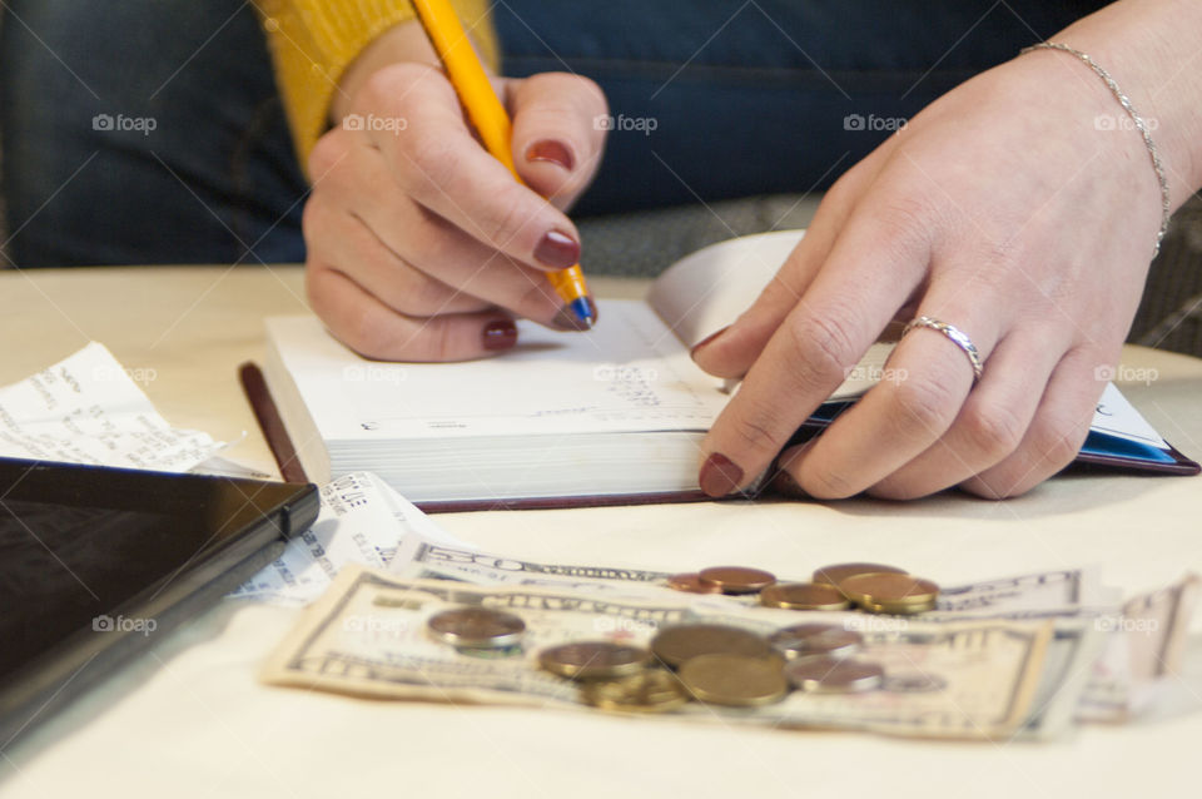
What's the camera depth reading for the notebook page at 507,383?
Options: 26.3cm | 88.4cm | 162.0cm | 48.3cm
48.3cm
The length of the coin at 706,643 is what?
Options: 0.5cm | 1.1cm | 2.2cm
2.2cm
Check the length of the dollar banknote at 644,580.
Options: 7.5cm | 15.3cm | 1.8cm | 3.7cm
15.3cm
